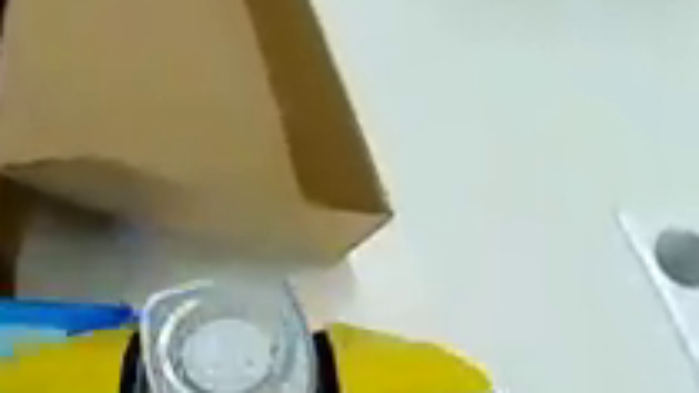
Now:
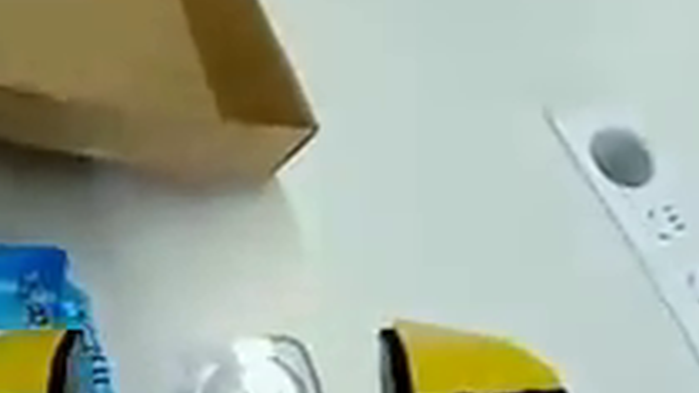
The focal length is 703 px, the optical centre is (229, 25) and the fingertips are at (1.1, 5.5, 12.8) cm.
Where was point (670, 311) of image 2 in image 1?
out of view
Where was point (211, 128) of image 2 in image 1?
[290, 209]
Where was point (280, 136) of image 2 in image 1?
[355, 222]
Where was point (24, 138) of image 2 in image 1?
[111, 206]
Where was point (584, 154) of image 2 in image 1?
[647, 253]
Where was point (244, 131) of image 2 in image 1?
[322, 214]
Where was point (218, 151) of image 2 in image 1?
[294, 232]
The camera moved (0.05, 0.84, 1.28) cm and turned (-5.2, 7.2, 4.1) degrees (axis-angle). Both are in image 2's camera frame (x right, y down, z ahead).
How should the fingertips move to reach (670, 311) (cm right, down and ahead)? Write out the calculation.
In image 1: out of view, so can't triangulate
Depth ≈ 26.2 cm
Right of the camera ≈ 20.7 cm
Down from the camera ≈ 13.4 cm
From the fingertips = (right, down, depth) - fingertips = (20.7, 13.4, 26.2) - (1.1, 5.5, 12.8) = (19.6, 7.9, 13.4) cm
Between the fingers? no
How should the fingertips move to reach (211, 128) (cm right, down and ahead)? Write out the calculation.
In image 1: (290, 209)
Lens distortion: too large to triangulate
Depth ≈ 24.2 cm
Right of the camera = (x - centre x) × depth / focal length = (211 - 229) × 24.2 / 703 = -0.6 cm
Down from the camera = (y - centre y) × depth / focal length = (128 - 25) × 24.2 / 703 = 3.5 cm
From the fingertips = (right, down, depth) - fingertips = (-0.6, 3.5, 24.2) - (1.1, 5.5, 12.8) = (-1.7, -2.0, 11.4) cm
Between the fingers? no
